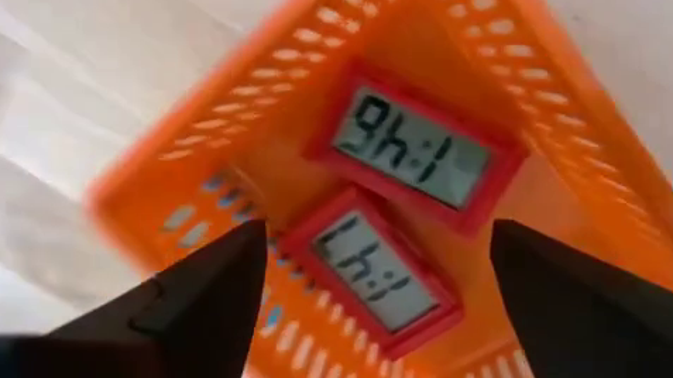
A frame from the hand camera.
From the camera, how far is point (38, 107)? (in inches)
6.6 inches
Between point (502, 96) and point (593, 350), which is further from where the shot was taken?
Point (502, 96)
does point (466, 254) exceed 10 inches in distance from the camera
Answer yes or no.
No
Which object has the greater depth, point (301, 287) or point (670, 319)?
Point (301, 287)
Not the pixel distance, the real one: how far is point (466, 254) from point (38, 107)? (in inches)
6.5 inches
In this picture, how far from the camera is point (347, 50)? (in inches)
5.6 inches
